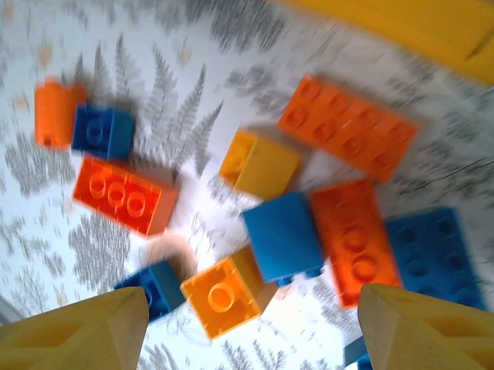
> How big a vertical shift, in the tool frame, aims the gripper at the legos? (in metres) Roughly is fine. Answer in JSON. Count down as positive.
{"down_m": -0.03}
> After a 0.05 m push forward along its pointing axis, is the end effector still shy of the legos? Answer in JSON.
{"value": true}
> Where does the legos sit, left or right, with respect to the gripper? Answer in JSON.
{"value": "right"}
